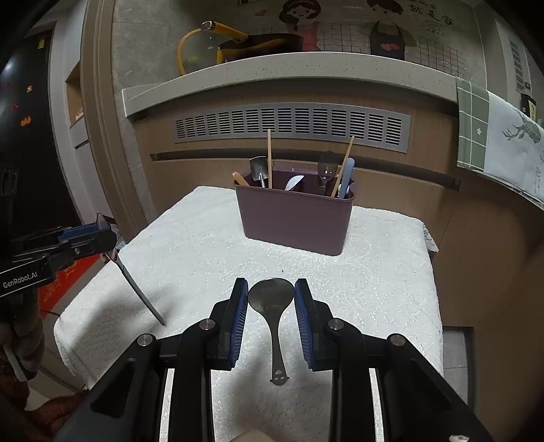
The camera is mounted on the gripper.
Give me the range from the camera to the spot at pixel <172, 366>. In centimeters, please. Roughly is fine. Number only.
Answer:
7
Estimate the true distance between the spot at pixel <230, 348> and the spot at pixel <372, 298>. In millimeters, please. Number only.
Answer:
241
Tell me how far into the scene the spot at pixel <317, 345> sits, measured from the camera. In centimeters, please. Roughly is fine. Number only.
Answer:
7
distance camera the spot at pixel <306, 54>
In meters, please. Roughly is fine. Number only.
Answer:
0.28
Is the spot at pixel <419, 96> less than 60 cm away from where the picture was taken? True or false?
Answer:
true
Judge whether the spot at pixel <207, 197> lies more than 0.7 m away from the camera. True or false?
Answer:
false
